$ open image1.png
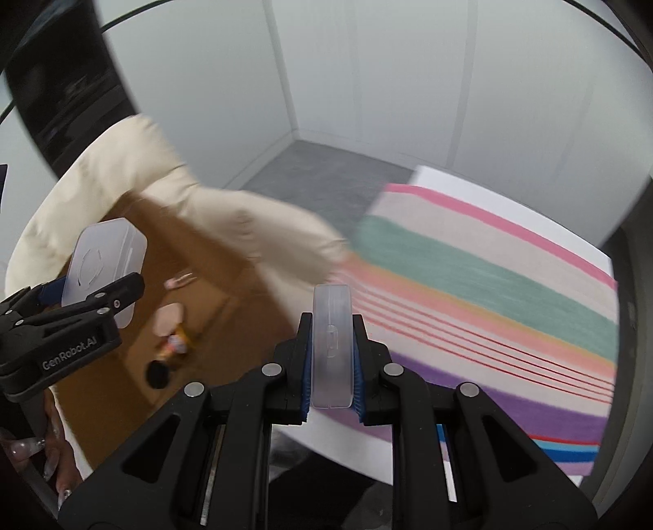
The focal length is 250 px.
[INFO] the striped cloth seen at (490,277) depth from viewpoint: 31.0 cm
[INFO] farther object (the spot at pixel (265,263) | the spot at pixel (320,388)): the spot at pixel (265,263)
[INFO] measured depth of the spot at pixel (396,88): 84.0 cm
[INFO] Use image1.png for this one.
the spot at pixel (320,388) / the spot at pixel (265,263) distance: 33.7 cm
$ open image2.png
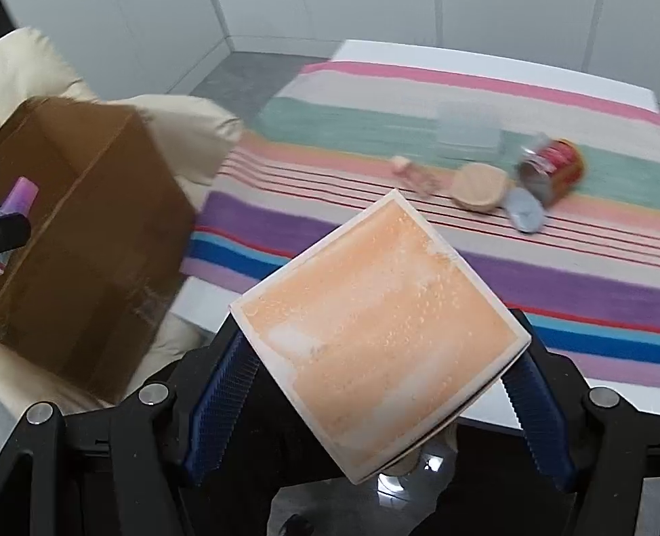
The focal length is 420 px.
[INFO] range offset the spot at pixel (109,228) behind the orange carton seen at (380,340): 29.7 cm
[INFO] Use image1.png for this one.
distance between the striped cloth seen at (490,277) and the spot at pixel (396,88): 90.4 cm
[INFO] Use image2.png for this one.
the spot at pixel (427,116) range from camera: 52.5 cm
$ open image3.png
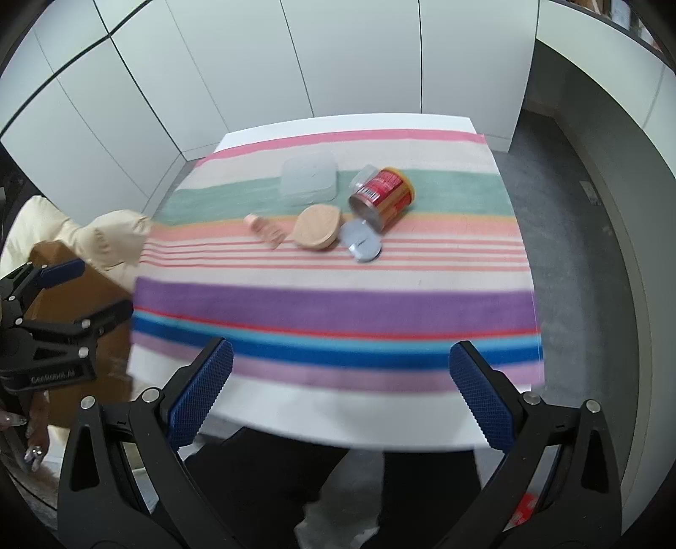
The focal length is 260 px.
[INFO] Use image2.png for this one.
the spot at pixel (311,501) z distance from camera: 73.3 cm
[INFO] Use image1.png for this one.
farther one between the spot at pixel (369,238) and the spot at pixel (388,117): the spot at pixel (388,117)
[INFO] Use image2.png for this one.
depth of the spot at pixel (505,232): 41.9 cm
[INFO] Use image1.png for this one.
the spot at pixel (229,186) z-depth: 113.1 cm
